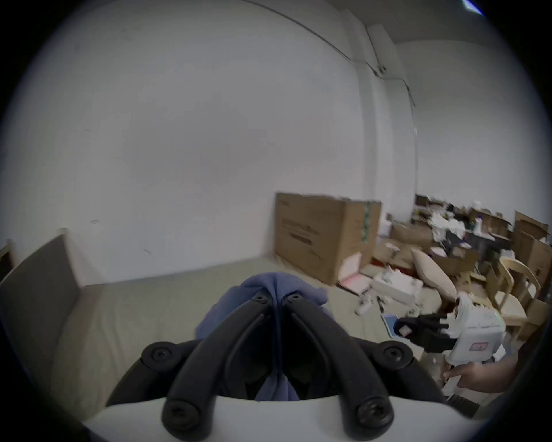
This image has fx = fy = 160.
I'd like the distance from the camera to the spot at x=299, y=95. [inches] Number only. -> 46.0
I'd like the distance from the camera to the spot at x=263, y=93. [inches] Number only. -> 39.2
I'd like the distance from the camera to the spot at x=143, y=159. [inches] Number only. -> 26.5
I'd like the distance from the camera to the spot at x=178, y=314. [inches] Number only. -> 21.8
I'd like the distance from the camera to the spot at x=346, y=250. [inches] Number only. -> 33.4
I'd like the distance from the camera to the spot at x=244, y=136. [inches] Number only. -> 39.6
